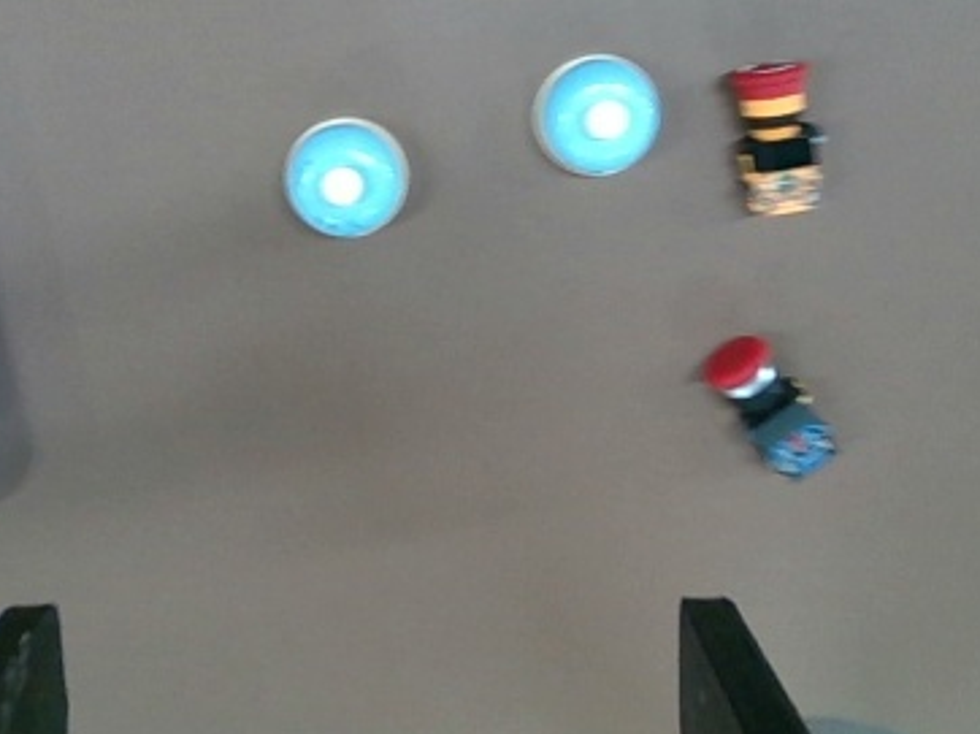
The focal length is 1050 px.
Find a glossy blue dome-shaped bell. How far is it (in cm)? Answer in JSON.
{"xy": [599, 106], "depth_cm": 52.7}
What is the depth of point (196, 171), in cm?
57.0
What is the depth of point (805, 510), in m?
0.607
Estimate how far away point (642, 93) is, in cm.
53.1
